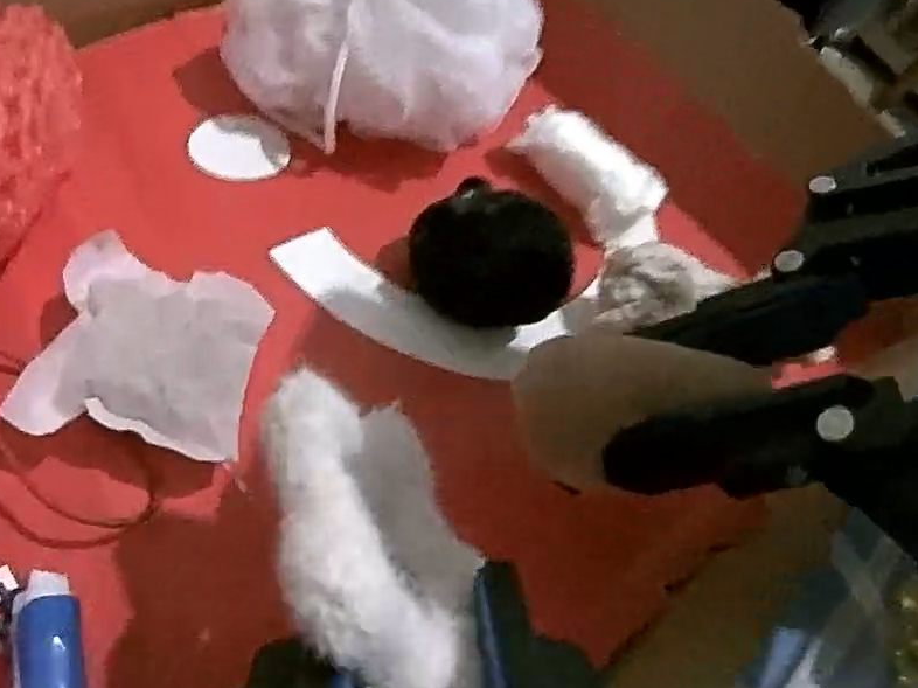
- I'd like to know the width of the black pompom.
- 4 cm
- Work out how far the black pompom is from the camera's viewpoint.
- 17 cm
